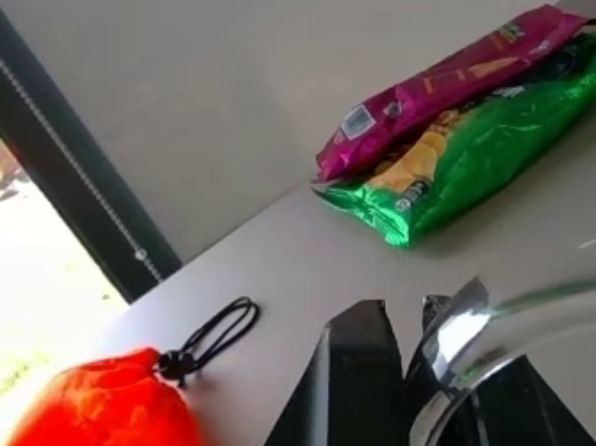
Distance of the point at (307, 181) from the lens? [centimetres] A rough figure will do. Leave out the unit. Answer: 52
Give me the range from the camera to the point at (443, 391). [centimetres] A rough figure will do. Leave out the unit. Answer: 7
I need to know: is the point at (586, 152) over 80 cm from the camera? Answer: no
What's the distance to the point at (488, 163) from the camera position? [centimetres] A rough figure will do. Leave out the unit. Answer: 37
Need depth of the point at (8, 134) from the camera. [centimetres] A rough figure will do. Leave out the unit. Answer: 68
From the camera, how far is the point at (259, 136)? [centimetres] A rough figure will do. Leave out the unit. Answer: 67
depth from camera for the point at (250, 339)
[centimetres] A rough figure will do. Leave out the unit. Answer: 37
